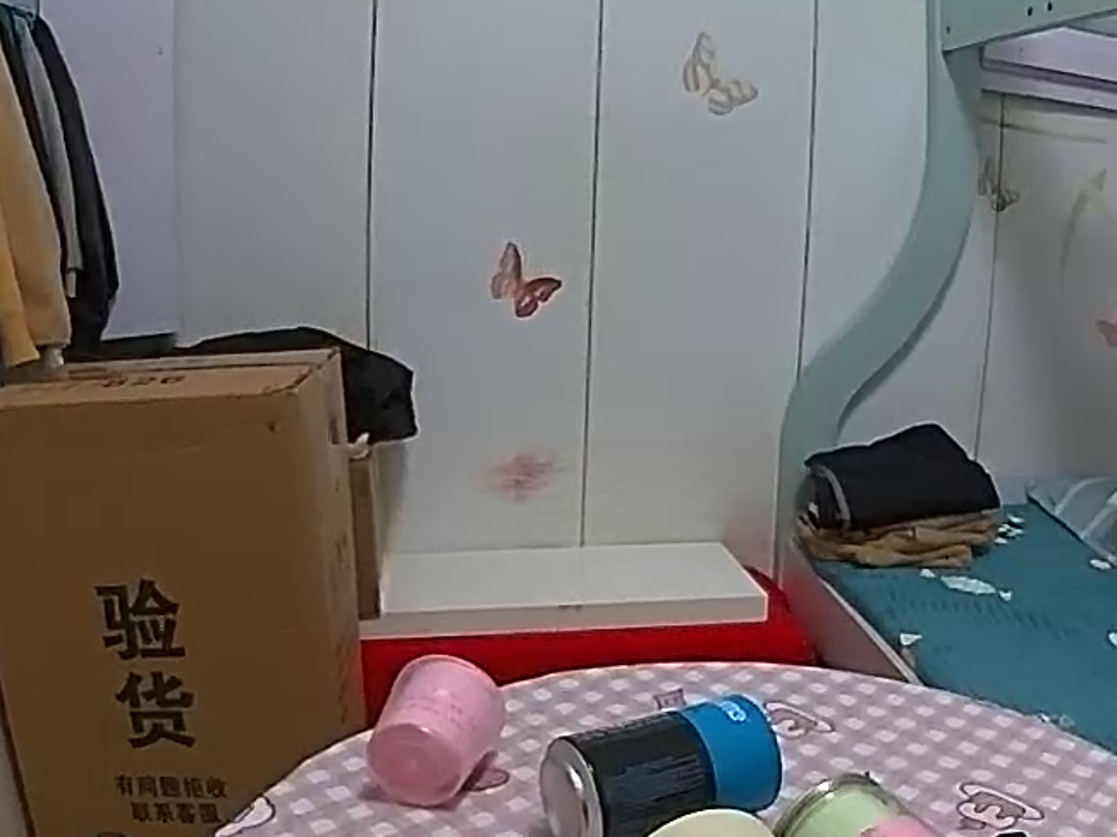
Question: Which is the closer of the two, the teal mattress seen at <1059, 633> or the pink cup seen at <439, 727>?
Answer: the pink cup

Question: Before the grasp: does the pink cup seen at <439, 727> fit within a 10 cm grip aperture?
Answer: yes

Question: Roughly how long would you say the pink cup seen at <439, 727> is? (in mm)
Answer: 89 mm

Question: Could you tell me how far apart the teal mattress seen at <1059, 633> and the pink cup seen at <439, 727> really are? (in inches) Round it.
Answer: 49 in

